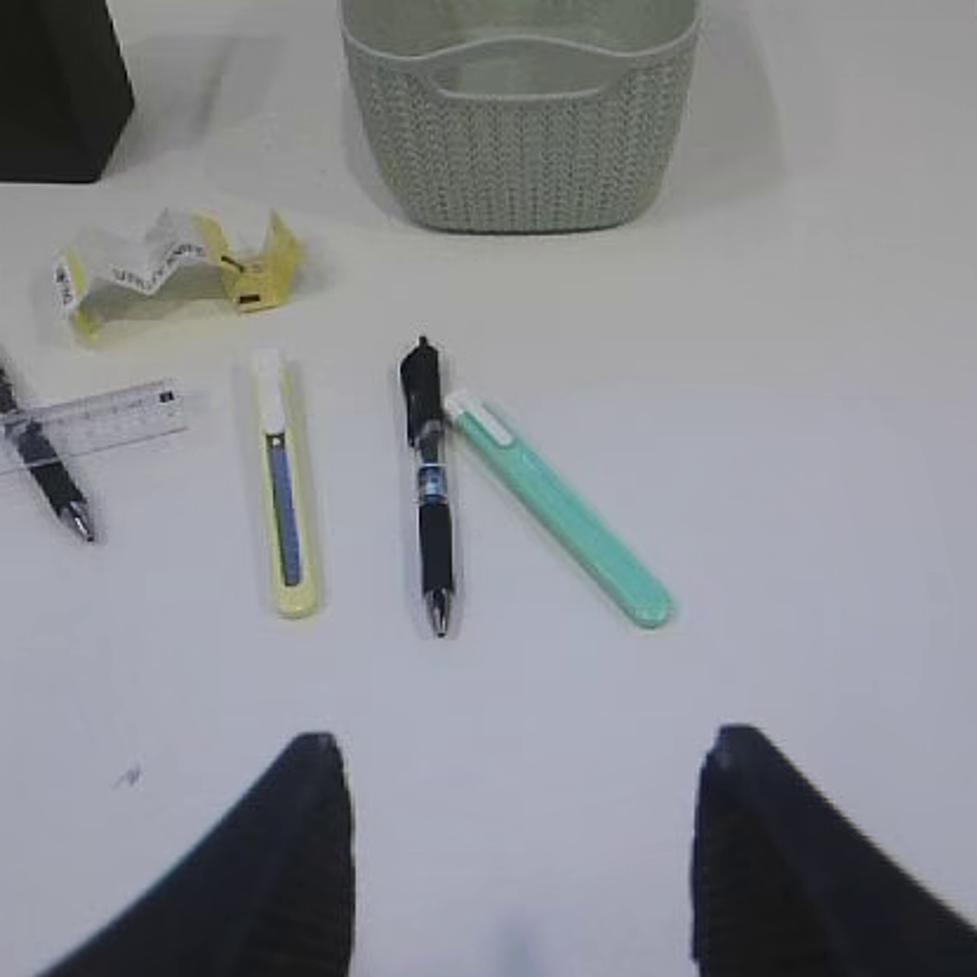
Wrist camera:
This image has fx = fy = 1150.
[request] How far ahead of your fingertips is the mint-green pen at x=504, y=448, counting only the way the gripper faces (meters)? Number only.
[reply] 0.304
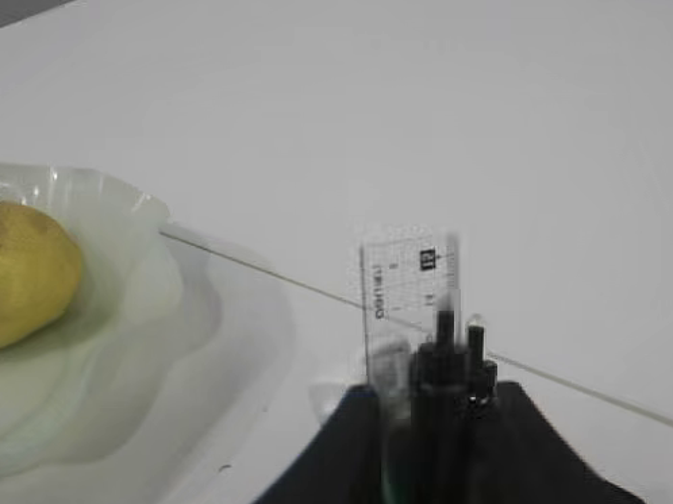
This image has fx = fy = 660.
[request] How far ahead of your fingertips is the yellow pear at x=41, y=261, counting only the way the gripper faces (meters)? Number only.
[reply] 0.189
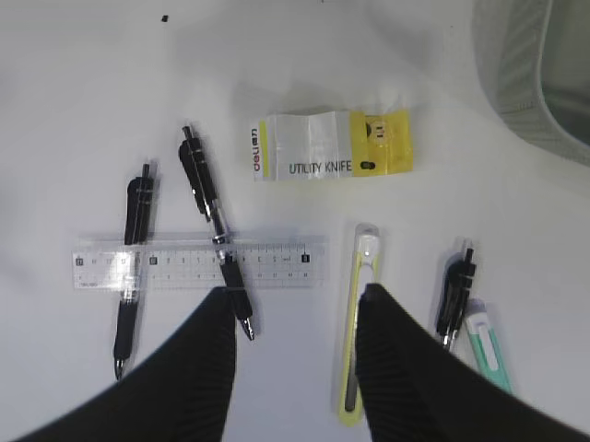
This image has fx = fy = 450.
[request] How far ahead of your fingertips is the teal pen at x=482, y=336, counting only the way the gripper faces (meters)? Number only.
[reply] 0.120
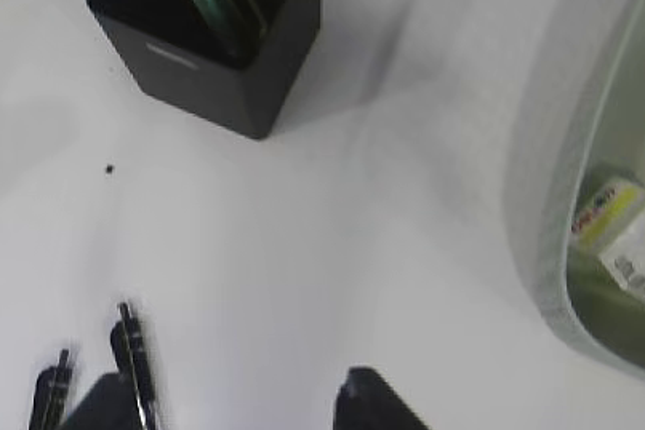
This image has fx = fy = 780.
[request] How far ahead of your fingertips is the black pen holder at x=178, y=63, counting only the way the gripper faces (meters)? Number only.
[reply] 0.223
